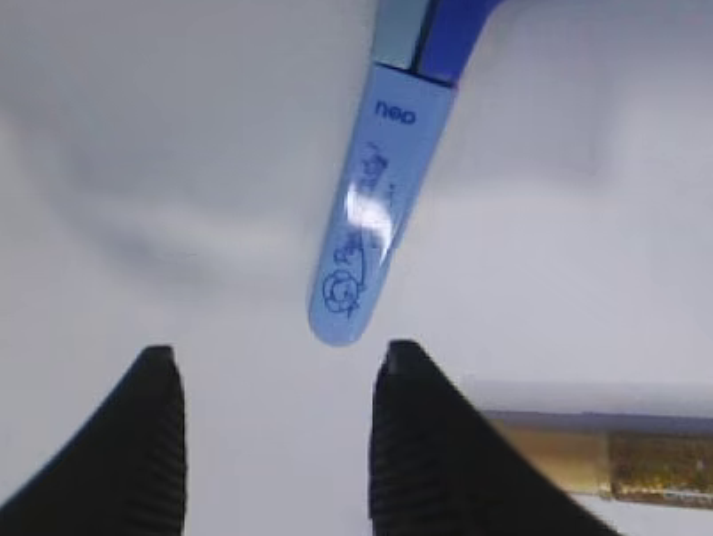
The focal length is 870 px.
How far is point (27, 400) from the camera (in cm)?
25.3
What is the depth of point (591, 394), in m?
0.193
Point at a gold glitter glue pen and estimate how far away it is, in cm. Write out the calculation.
Position in the image: (708, 472)
Opposite edges: (667, 505), (671, 436)
Size in the image = √((671 - 667)² + (505 - 436)²) = 69 px
Real size ≈ 1.4 cm
Depth = focal length × real size / size in the image = 870 × 1.4 / 69 = 17.7 cm
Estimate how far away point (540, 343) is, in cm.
19.3
